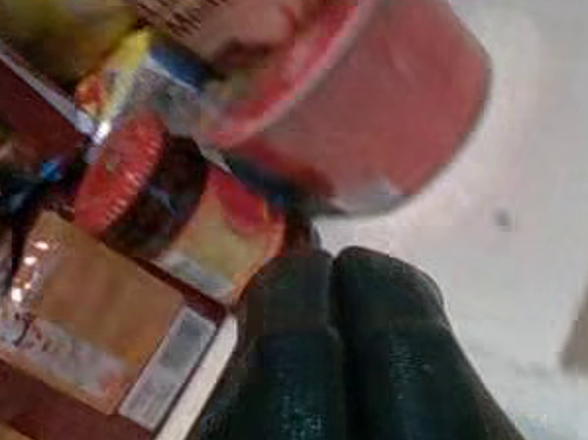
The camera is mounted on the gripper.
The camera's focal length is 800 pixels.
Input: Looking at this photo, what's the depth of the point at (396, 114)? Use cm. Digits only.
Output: 32.8
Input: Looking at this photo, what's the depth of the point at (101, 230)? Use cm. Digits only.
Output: 35.2
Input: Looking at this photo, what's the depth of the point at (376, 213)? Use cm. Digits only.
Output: 37.4
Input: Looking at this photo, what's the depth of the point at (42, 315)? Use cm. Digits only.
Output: 36.8
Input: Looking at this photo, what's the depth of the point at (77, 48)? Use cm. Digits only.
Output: 41.3
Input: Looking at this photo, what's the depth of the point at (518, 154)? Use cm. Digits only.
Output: 32.3
